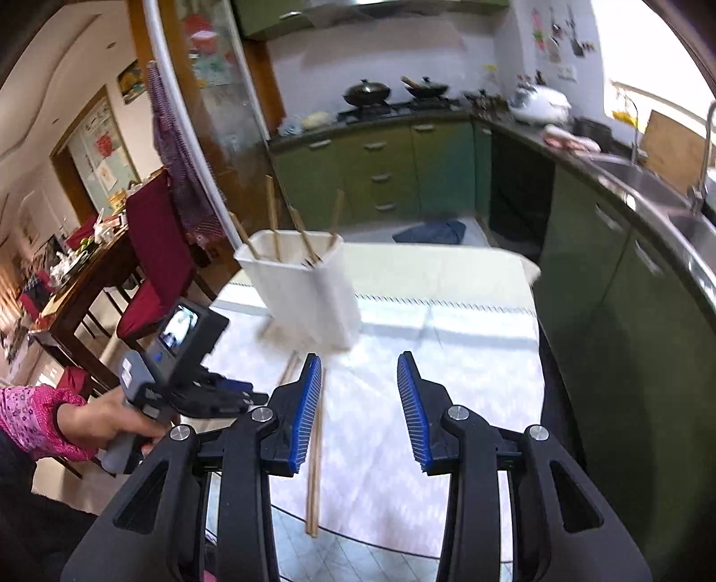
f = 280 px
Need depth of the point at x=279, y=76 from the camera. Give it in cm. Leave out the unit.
157.9

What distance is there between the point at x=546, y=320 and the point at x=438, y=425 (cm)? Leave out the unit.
118.2

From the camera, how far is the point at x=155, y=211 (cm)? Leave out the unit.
96.8

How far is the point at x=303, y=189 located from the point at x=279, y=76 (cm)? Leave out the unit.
102.5

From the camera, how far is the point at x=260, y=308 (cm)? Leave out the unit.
49.8

